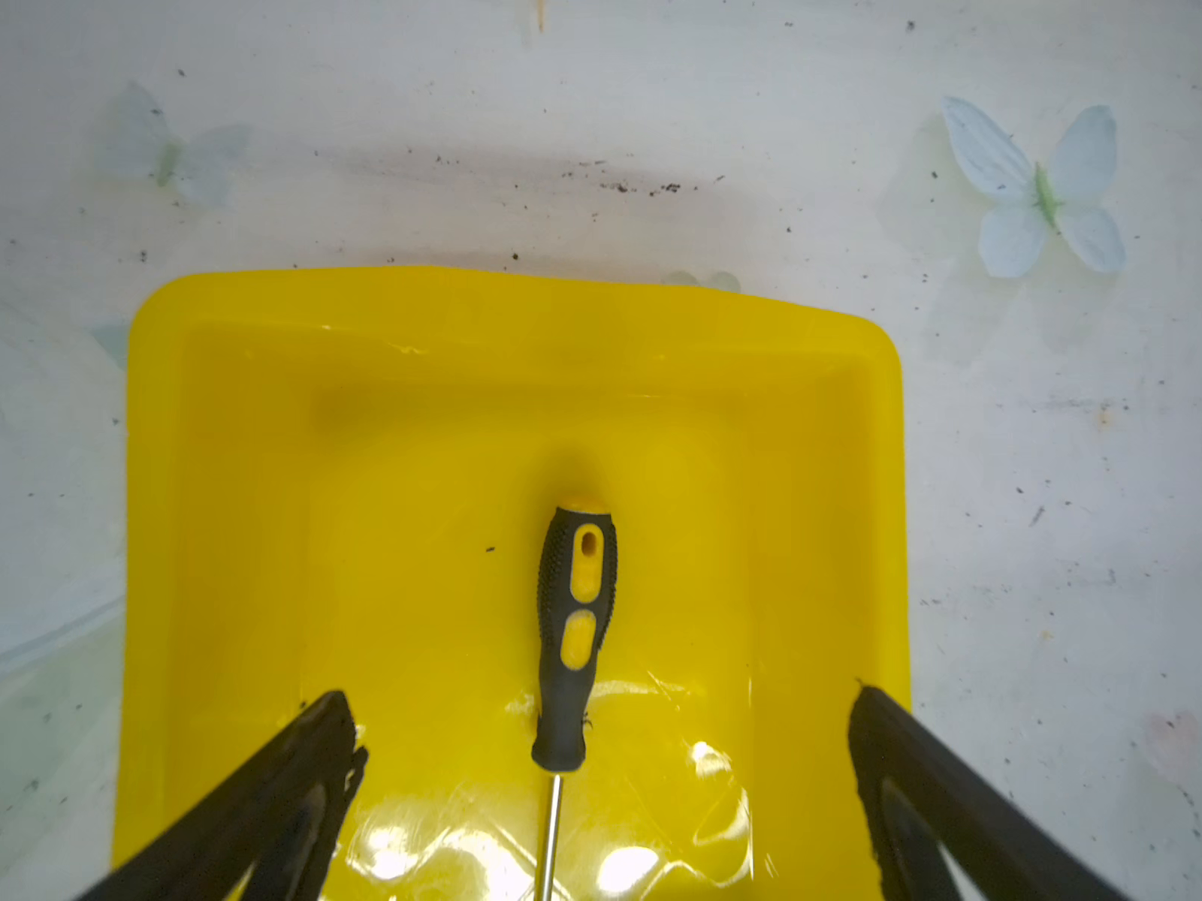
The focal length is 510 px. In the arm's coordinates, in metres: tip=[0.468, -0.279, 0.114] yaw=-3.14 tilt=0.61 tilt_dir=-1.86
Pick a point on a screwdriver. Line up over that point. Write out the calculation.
Screwdriver: at (580, 546)
Where the gripper would land: (559, 630)
Gap right in the picture ≈ 0.006 m
Gap up in the picture ≈ 0.025 m
Picture right, in the arm's axes = (cos(yaw), sin(yaw)) = (cos(-3.14), sin(-3.14)) = (-1.000, -0.002)
Picture up, in the arm's axes = (-sin(yaw), cos(yaw)) = (0.002, -1.000)
Move = gap right × picture right + gap up × picture up = 0.006 × (-1.000, -0.002) + 0.025 × (0.002, -1.000) = (-0.006, -0.025) m
Goal = tip + move = (0.468, -0.279) + (-0.006, -0.025) = (0.462, -0.304) m
Length of the move = √((-0.006)² + (-0.025)²) = 0.026 m
Lined up before the move (within 0.02 m)? 0.026 ≥ 0.02, so no
